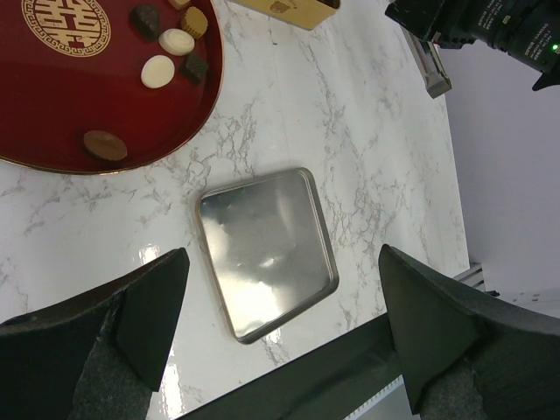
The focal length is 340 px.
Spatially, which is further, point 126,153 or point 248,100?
point 248,100

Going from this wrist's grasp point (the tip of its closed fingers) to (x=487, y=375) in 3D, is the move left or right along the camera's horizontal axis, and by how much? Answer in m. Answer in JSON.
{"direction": "right", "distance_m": 0.042}

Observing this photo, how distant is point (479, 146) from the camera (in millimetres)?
807

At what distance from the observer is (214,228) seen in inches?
15.55

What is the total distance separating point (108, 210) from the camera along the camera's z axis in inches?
12.86

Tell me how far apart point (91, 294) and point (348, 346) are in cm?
48.4

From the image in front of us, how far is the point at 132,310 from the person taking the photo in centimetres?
9.7

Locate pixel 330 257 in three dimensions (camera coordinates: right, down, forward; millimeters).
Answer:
(67, 69, 506)

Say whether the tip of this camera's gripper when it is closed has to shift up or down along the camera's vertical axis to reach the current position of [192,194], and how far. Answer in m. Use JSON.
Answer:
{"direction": "up", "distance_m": 0.037}

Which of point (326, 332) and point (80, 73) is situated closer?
point (80, 73)

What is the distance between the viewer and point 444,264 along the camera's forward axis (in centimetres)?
73.0

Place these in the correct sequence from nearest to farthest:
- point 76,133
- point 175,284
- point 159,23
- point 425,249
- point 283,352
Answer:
point 175,284, point 76,133, point 159,23, point 283,352, point 425,249

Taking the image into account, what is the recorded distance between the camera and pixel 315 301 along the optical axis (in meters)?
0.48

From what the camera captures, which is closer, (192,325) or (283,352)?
(192,325)

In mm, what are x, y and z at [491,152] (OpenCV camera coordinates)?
(481, -136, 792)

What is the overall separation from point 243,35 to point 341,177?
0.815 feet

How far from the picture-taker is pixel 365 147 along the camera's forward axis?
59.1 centimetres

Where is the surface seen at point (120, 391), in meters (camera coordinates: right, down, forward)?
(-0.044, 0.048, 0.090)

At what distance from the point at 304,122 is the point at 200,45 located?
17.6 centimetres

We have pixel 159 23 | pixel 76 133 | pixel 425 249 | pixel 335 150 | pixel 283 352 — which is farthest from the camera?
pixel 425 249

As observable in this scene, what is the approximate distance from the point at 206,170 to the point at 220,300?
151 millimetres

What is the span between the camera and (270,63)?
1.555ft

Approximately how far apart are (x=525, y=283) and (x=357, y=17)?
2.255 feet

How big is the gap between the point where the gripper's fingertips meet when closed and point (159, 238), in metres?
0.24

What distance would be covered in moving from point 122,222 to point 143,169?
59 mm

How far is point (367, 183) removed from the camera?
58.4 cm

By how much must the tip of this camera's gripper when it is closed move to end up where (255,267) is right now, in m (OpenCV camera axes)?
(-0.034, 0.051, 0.276)
